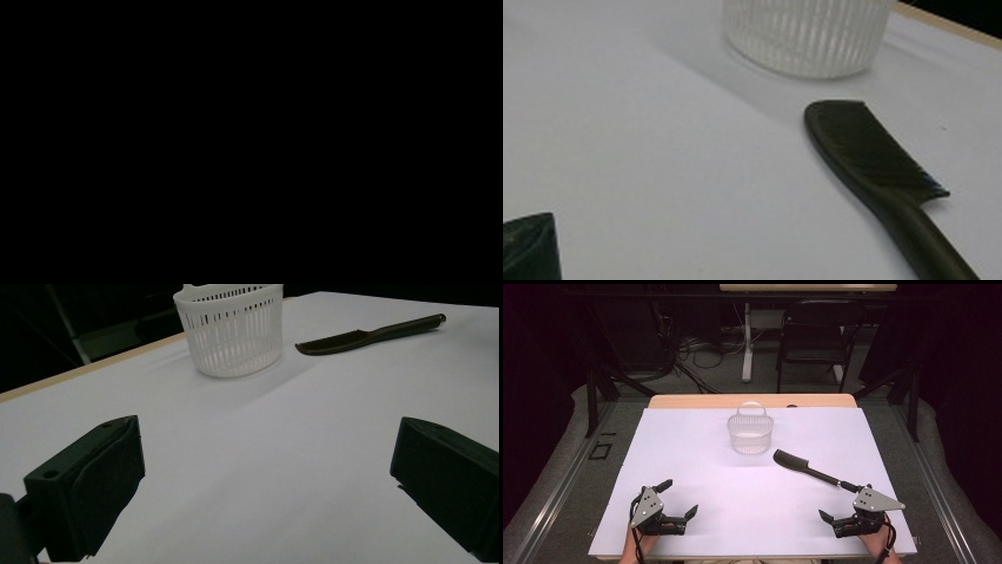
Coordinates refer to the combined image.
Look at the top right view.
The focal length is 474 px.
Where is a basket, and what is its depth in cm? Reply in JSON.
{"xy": [814, 5], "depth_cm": 30.4}
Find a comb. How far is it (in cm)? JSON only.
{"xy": [920, 239], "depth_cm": 20.7}
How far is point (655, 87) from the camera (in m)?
0.32
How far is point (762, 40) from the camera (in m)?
0.34
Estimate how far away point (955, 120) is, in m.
0.32
